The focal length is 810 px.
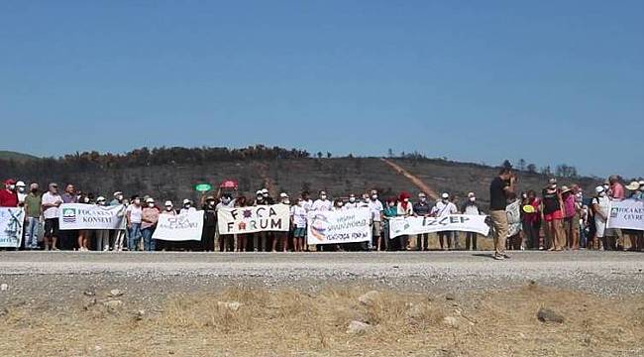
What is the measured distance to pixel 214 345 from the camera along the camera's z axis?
11438 millimetres

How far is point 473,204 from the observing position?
24.2 m

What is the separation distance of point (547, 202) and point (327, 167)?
28.2 meters

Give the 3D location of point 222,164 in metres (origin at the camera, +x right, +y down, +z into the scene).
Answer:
(-6.12, -0.88, 49.88)

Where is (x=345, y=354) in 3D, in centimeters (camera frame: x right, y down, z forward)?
(31, 235, 1083)

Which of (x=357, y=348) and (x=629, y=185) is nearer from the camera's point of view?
(x=357, y=348)

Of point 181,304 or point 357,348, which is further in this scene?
point 181,304

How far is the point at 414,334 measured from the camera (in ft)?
39.0

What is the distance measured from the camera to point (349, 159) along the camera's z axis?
2045 inches

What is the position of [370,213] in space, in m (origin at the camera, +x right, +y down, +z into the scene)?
(1.36, 0.99, 22.91)

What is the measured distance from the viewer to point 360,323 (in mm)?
12148

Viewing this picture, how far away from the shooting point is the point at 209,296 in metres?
14.0

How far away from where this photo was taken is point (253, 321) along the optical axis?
41.2 ft

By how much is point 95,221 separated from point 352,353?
557 inches

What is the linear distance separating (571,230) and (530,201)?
4.49 ft

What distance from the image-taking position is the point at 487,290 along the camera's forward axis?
1419 cm

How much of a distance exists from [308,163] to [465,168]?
9.83 metres

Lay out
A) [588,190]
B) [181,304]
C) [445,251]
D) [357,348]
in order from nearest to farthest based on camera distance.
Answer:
[357,348], [181,304], [445,251], [588,190]

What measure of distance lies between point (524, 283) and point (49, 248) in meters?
14.4

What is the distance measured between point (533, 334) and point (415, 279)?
3.26 m

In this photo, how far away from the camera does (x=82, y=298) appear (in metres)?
14.0

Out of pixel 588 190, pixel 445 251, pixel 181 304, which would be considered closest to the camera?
pixel 181 304
